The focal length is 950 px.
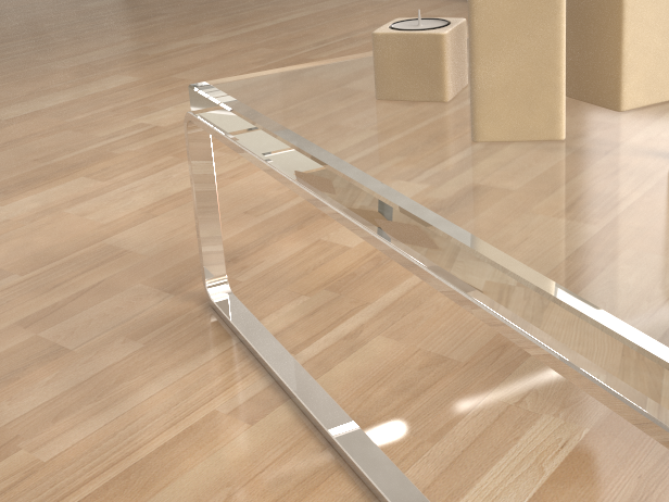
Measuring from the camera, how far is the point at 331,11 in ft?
8.90

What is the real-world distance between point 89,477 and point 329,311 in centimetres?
32

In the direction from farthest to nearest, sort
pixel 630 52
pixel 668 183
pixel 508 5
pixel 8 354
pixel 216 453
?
pixel 8 354, pixel 216 453, pixel 630 52, pixel 508 5, pixel 668 183

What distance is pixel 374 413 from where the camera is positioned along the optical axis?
2.75 feet

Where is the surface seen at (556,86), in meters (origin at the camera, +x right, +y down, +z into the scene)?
(0.16, -0.12, 0.67)

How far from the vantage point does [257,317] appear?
1.01m

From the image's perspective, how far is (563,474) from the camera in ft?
2.46

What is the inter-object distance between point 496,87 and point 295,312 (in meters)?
0.42

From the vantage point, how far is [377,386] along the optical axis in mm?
875

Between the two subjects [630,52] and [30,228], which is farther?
[30,228]

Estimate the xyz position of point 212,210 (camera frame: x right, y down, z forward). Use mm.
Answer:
(-131, -44, 1015)

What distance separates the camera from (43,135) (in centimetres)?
171

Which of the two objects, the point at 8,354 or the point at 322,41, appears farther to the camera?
the point at 322,41

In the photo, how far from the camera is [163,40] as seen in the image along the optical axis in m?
2.48

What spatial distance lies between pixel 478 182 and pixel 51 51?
6.82 feet

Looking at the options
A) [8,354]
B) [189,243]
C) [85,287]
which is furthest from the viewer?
[189,243]

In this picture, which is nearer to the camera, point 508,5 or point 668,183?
point 668,183

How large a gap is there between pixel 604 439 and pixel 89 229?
747mm

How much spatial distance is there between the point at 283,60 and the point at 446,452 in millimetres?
1508

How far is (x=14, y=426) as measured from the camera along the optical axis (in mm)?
851

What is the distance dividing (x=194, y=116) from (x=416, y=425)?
0.36 meters

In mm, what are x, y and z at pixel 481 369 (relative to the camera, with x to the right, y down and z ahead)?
(133, 107, 890)

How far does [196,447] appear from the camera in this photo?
81 centimetres
